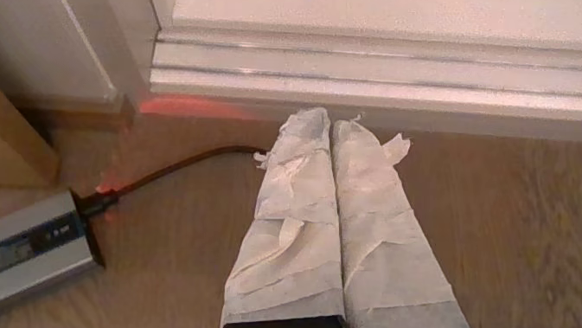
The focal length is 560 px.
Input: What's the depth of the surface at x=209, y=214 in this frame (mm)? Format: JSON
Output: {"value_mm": 748}
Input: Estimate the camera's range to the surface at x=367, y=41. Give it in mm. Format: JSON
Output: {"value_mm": 776}
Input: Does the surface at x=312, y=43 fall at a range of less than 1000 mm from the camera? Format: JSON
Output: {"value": true}
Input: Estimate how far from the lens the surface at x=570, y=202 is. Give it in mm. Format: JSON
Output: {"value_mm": 763}
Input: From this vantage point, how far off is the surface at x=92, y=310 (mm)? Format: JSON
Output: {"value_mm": 696}
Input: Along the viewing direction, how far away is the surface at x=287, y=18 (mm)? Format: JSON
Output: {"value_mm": 781}
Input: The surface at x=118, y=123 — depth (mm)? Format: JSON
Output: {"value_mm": 770}
